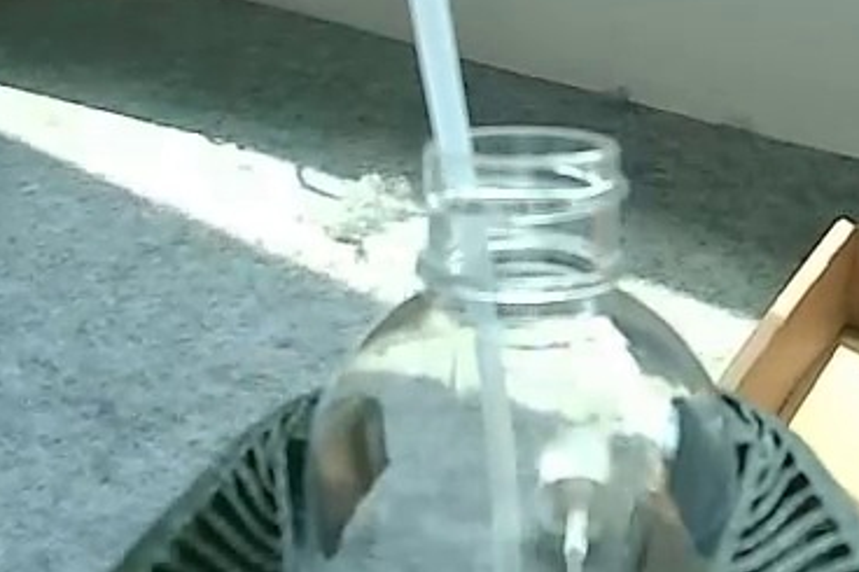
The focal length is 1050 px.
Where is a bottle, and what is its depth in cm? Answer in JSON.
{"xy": [521, 482], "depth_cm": 10.2}
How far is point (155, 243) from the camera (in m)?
0.400
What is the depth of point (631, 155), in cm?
47.5
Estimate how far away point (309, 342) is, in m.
0.351
